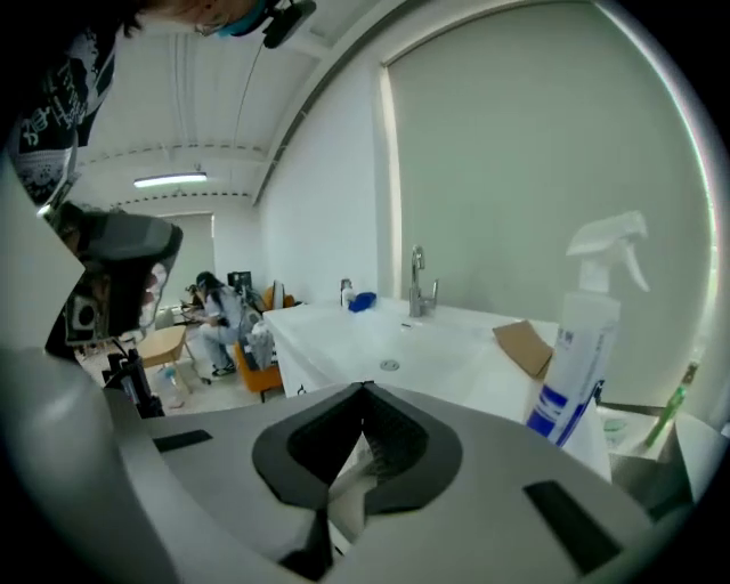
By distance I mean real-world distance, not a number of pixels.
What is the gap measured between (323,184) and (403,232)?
30.33 inches

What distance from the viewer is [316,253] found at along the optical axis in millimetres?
1328

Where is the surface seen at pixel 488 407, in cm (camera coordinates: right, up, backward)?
(19.6, -17.4, -21.0)

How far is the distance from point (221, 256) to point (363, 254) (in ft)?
13.039

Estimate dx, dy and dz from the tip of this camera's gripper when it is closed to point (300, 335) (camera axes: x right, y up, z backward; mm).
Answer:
(-190, -63, -393)

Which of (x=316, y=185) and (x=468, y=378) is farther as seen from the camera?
(x=316, y=185)

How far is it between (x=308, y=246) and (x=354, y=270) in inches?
26.49

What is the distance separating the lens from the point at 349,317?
0.734 meters

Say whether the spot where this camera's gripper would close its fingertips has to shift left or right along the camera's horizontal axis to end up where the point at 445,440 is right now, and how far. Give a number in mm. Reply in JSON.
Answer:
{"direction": "right", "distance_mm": 36}

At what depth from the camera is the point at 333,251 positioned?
1137 mm

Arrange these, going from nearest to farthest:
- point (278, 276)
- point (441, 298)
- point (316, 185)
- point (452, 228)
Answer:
point (452, 228) → point (441, 298) → point (316, 185) → point (278, 276)

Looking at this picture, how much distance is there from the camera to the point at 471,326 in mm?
495

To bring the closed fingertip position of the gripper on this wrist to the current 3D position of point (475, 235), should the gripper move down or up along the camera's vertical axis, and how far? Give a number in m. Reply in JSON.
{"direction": "up", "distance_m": 0.324}

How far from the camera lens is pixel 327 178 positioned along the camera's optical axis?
1.097 metres

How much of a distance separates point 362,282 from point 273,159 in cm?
270.5

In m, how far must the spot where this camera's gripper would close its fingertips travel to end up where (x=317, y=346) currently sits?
0.364

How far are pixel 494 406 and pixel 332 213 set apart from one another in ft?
4.094

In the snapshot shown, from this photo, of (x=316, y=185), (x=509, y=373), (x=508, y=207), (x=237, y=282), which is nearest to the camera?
(x=509, y=373)

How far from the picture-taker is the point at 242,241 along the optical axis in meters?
3.366

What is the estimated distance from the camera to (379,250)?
2.783 feet

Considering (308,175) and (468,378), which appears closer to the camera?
(468,378)

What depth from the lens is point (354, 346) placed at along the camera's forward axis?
46.9 cm

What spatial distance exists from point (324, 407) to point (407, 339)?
19.45 inches

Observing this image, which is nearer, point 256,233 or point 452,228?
point 452,228

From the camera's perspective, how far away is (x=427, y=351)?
1.461ft

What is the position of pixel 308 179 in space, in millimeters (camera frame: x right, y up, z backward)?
(-513, 1074, -1333)

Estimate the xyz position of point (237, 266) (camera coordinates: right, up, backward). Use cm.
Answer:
(-290.8, 72.5, -336.2)
